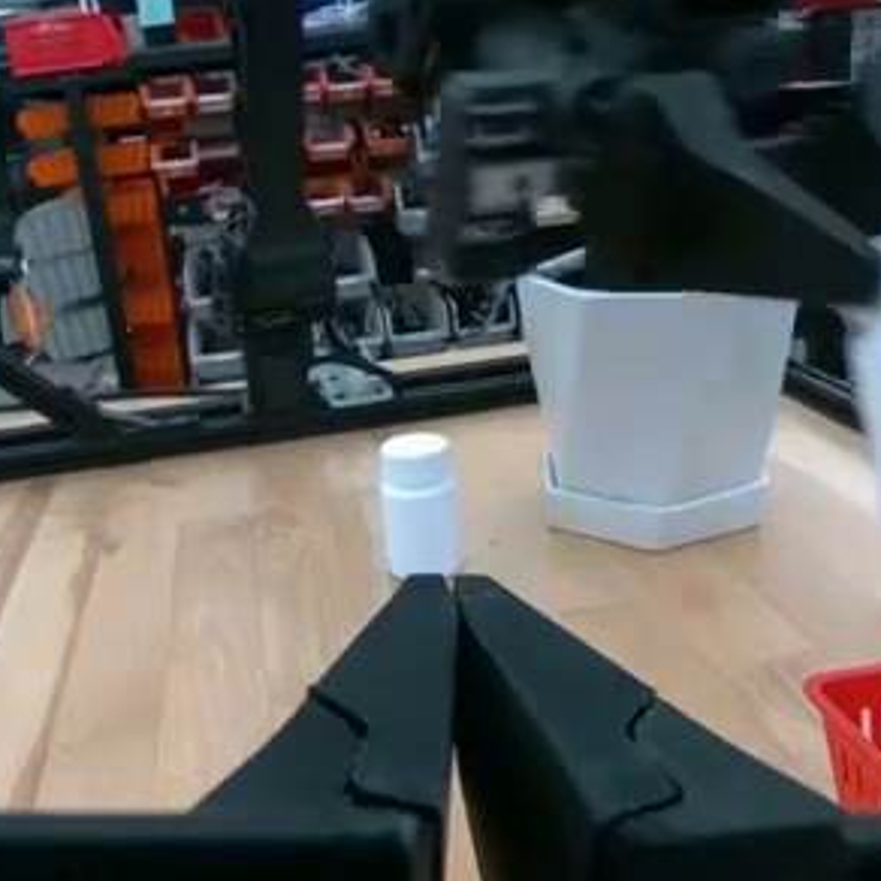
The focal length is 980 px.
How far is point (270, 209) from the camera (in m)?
0.670
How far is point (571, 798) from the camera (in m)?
0.063
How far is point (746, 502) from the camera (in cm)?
51.5
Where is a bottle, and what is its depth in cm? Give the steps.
Pixel: (414, 457)
Opposite edges: (381, 508), (456, 503)
Apparent size = √((456 − 381)² + (508 − 503)²) = 75 px
Real size ≈ 3.9 cm
Distance = focal length × real size / apparent size = 980 × 3.9 / 75 = 51.0 cm
